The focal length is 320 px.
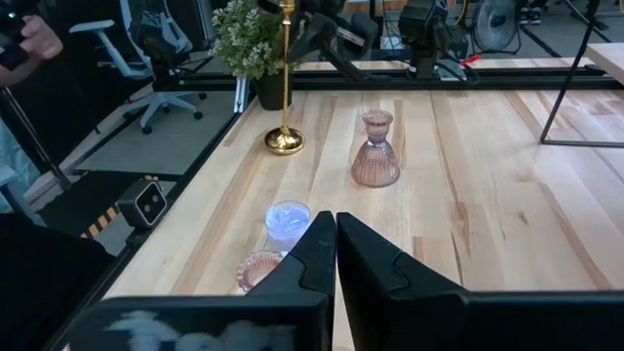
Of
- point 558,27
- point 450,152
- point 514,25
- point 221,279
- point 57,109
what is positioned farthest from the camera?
point 558,27

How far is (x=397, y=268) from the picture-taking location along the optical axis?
0.225ft

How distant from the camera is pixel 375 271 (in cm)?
6.8

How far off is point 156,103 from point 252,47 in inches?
93.07

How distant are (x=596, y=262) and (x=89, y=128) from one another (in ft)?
9.148

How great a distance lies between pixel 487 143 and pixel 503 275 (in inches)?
9.97

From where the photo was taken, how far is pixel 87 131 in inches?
90.47

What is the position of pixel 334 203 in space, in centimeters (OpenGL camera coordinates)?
(3.0, -3.6, -42.7)

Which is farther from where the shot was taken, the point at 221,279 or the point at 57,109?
the point at 57,109

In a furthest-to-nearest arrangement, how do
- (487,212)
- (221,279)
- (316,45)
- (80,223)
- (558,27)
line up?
(558,27) → (80,223) → (316,45) → (487,212) → (221,279)

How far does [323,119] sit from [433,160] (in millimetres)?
221

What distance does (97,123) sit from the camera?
2.408m

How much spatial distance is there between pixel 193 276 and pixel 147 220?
0.104 meters

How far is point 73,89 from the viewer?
218.6 centimetres

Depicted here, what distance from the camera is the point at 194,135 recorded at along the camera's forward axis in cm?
231.7

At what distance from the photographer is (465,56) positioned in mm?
703

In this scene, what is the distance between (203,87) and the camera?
791mm

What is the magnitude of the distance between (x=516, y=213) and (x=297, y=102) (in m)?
0.453

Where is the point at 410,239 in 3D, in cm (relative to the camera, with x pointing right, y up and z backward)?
(11.2, -7.2, -37.0)

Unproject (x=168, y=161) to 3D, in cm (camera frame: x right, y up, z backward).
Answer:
(-91.8, 8.9, -207.3)

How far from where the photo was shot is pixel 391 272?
67 millimetres

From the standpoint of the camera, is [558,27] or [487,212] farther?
[558,27]

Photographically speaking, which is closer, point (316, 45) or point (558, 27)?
point (316, 45)
